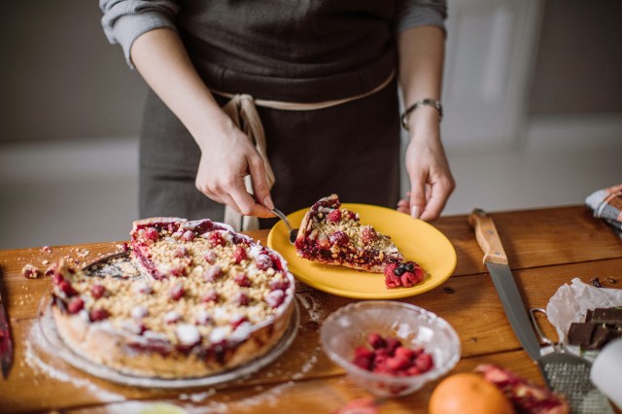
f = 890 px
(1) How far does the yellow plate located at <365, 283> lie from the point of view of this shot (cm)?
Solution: Close to 105.2 cm.
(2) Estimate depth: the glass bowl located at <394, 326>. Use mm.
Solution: 958 mm.
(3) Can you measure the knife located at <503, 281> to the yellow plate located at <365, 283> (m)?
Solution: About 0.168 m, straight-line.
